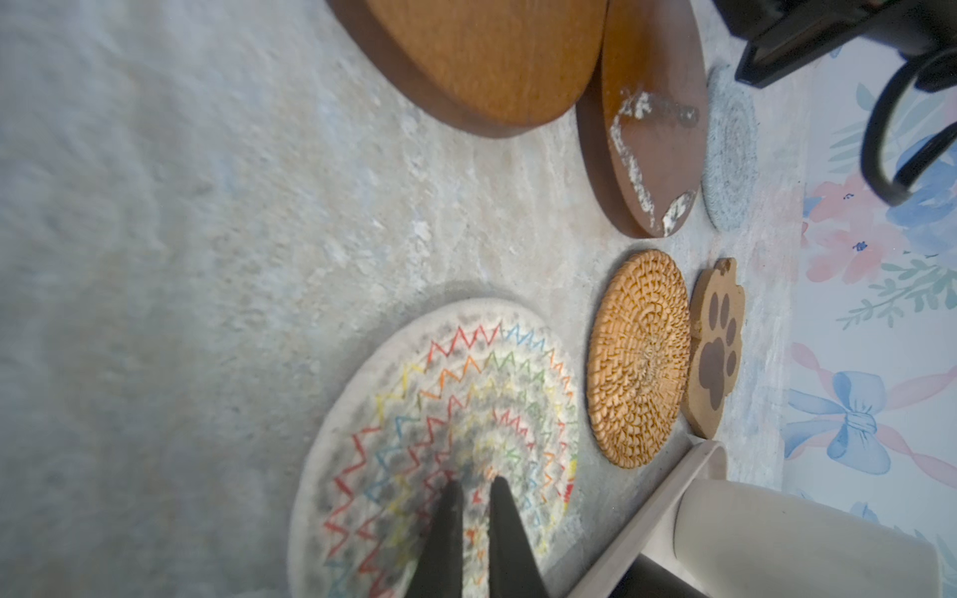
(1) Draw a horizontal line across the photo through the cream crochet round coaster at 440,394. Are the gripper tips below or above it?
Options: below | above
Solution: below
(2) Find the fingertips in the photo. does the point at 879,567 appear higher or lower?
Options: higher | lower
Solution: lower
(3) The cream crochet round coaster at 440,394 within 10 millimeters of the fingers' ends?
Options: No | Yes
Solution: No
